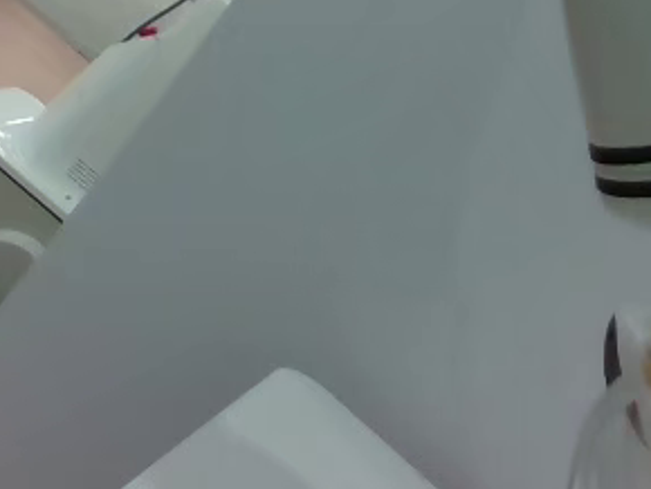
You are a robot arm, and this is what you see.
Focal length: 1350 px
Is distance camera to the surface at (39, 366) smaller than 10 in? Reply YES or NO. NO.
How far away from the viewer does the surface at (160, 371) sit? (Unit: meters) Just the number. 0.857
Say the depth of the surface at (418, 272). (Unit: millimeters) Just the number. 801
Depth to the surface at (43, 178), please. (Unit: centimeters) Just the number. 224.0
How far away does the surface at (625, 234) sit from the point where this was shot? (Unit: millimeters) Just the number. 765
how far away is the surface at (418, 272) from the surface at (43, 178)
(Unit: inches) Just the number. 60.5
